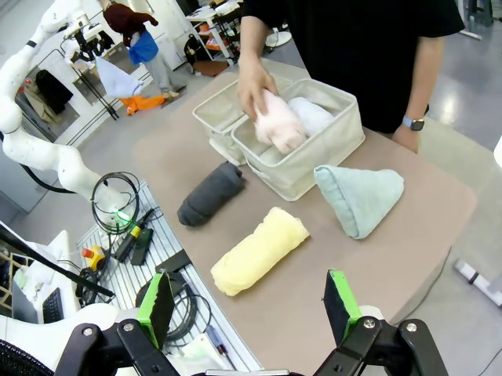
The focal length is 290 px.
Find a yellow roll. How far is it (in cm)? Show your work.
Location: (281, 233)
Opposite edges: (218, 287), (295, 217)
Span in pixels = √((295 - 218)² + (287 - 217)²) = 104 px
Physical span ≈ 22.1 cm
Distance from the camera = focal length · physical span / span in pixels = 290 · 22.1 / 104 = 61.6 cm
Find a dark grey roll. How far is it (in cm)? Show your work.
Location: (223, 183)
Opposite edges: (180, 222), (238, 170)
Span in pixels = √((238 - 180)² + (222 - 170)²) = 78 px
Physical span ≈ 21.3 cm
Distance from the camera = focal length · physical span / span in pixels = 290 · 21.3 / 78 = 79.2 cm
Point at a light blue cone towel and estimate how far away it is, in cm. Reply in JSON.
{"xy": [361, 196], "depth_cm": 50.2}
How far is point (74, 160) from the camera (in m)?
0.907
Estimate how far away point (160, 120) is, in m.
3.142
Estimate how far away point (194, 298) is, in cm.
81.1
